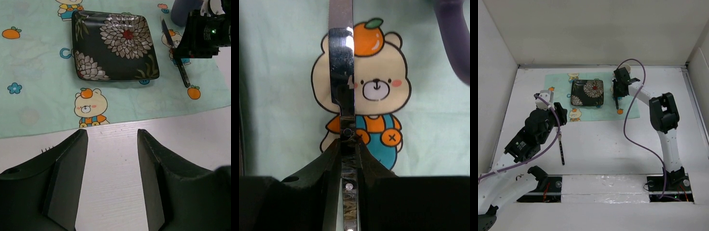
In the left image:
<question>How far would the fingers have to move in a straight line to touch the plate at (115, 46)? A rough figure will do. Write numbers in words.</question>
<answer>Three hundred seventy-seven millimetres.</answer>
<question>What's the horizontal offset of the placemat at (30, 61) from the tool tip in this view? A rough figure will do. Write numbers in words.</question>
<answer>Left by one hundred eighty-three millimetres.</answer>
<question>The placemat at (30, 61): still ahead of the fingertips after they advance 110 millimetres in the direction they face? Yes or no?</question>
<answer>Yes.</answer>
